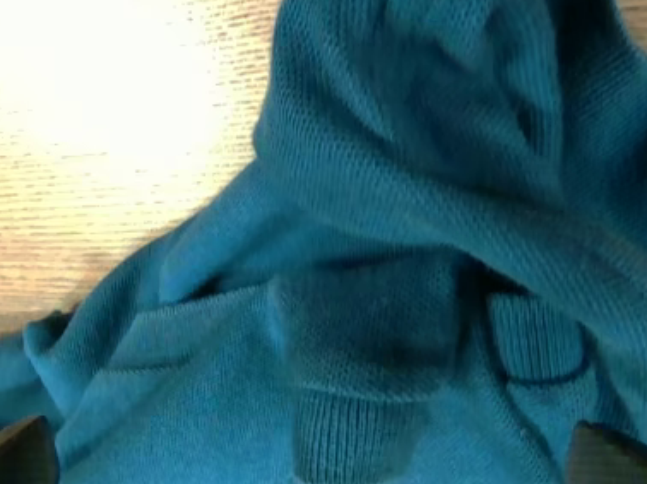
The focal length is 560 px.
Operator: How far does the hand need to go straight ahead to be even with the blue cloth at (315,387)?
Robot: 31 millimeters.
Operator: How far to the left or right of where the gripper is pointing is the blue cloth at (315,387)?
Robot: 2 millimeters left.
